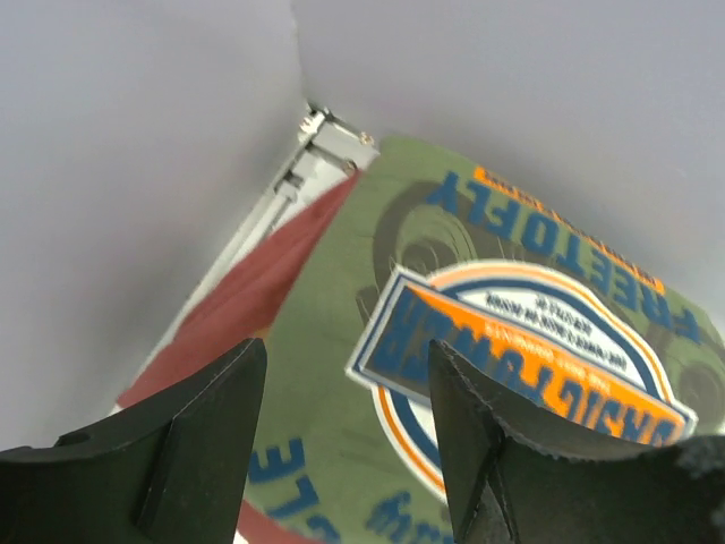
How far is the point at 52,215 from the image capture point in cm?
18.4

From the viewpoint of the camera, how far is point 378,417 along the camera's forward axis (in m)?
0.214

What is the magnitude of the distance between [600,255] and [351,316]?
0.492 feet

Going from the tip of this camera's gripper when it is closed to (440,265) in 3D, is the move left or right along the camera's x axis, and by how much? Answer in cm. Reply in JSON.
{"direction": "right", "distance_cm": 4.5}

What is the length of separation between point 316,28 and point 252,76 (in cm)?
4.8

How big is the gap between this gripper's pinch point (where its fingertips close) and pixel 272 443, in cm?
8.7

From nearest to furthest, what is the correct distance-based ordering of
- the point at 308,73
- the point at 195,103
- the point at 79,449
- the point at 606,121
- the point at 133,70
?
the point at 79,449 < the point at 133,70 < the point at 606,121 < the point at 195,103 < the point at 308,73

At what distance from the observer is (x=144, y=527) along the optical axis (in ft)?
0.221

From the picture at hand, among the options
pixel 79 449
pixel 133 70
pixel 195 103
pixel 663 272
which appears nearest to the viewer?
pixel 79 449

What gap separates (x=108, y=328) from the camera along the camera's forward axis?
0.265 m

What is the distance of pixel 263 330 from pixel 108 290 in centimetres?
9.0

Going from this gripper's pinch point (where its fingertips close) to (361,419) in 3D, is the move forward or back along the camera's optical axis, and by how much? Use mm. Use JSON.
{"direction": "forward", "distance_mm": 65}

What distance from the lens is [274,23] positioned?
255 millimetres

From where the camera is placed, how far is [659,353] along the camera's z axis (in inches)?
9.40

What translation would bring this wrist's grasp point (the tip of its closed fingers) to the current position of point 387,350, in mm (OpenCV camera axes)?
(17, 14, 76)

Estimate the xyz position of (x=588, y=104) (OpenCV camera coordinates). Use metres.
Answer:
(0.101, -0.079, 0.203)

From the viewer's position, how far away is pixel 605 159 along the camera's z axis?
22.6 centimetres

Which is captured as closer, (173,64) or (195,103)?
(173,64)

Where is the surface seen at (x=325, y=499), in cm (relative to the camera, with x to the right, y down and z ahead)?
(-2.1, 10.4, 20.4)

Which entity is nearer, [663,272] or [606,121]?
[606,121]

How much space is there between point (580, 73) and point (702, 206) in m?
0.095

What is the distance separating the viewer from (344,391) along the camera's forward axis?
217 mm

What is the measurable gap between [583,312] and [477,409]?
0.566 ft

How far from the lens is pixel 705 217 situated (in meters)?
0.222

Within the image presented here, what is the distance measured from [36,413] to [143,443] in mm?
237

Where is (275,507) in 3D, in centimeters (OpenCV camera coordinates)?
(-4.4, 10.7, 20.3)

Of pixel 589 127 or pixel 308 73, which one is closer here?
pixel 589 127
